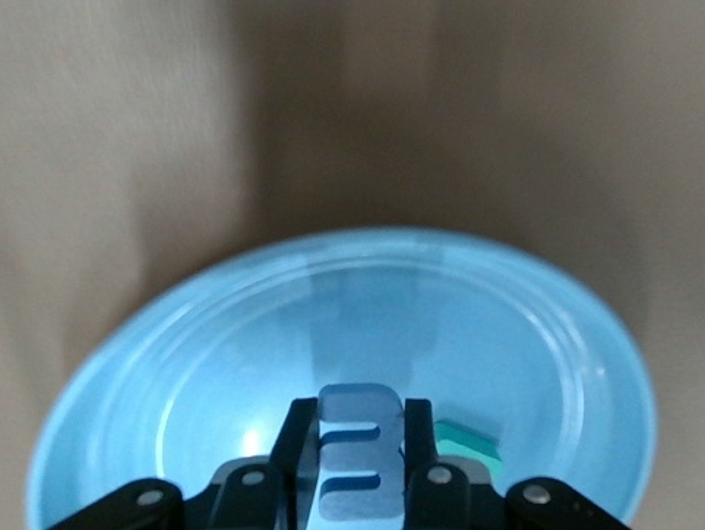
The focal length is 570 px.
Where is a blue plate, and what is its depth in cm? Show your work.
Location: (460, 321)
Endpoints: (69, 384), (645, 371)
Apparent size = sqrt((645 - 69)^2 + (384 - 371)^2) = 576 px
Real size ≈ 16.6 cm
Depth = focal length * real size / apparent size = 570 * 16.6 / 576 = 16.4 cm
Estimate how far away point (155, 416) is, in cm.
17.7
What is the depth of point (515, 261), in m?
0.156
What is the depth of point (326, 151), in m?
0.159
